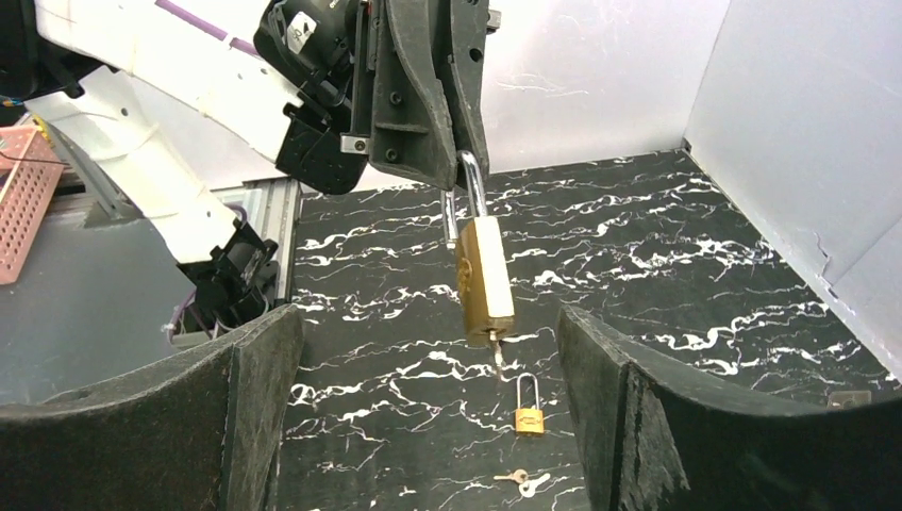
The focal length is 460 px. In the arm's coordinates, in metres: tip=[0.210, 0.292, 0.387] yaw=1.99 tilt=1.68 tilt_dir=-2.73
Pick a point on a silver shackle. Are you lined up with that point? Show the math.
Silver shackle: at (465, 157)
Going straight down, the gripper lands: below the image
Error right in the image ≈ 0.015 m
Error up in the image ≈ 0.078 m
Image right, in the arm's axes = (cos(yaw), sin(yaw)) = (cos(1.99), sin(1.99)) = (-0.407, 0.913)
Image up, in the arm's axes = (-sin(yaw), cos(yaw)) = (-0.913, -0.407)
Move = error right * image right + error up * image up = 0.015 * (-0.407, 0.913) + 0.078 * (-0.913, -0.407) = (-0.077, -0.018) m
Goal = tip + move = (0.210, 0.292) + (-0.077, -0.018) = (0.133, 0.274) m
Distance to move = sqrt((-0.077)^2 + (-0.018)^2) = 0.079 m
Lined up (within 0.02 m)? 0.079 >= 0.02, so no
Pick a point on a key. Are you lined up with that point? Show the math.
Key: at (518, 476)
Going straight down, the gripper lands: below the image
Error right in the image ≈ 0.068 m
Error up in the image ≈ 0.088 m
Image right, in the arm's axes = (cos(yaw), sin(yaw)) = (cos(1.99), sin(1.99)) = (-0.407, 0.913)
Image up, in the arm's axes = (-sin(yaw), cos(yaw)) = (-0.913, -0.407)
Move = error right * image right + error up * image up = 0.068 * (-0.407, 0.913) + 0.088 * (-0.913, -0.407) = (-0.108, 0.026) m
Goal = tip + move = (0.210, 0.292) + (-0.108, 0.026) = (0.102, 0.318) m
Distance to move = sqrt((-0.108)^2 + 0.026^2) = 0.111 m
Lined up (within 0.02 m)? 0.111 >= 0.02, so no
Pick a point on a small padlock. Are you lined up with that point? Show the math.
Small padlock: at (528, 415)
Going straight down, the gripper lands: below the image
Error right in the image ≈ 0.084 m
Error up in the image ≈ 0.147 m
Image right, in the arm's axes = (cos(yaw), sin(yaw)) = (cos(1.99), sin(1.99)) = (-0.407, 0.913)
Image up, in the arm's axes = (-sin(yaw), cos(yaw)) = (-0.913, -0.407)
Move = error right * image right + error up * image up = 0.084 * (-0.407, 0.913) + 0.147 * (-0.913, -0.407) = (-0.168, 0.017) m
Goal = tip + move = (0.210, 0.292) + (-0.168, 0.017) = (0.042, 0.309) m
Distance to move = sqrt((-0.168)^2 + 0.017^2) = 0.169 m
Lined up (within 0.02 m)? 0.169 >= 0.02, so no
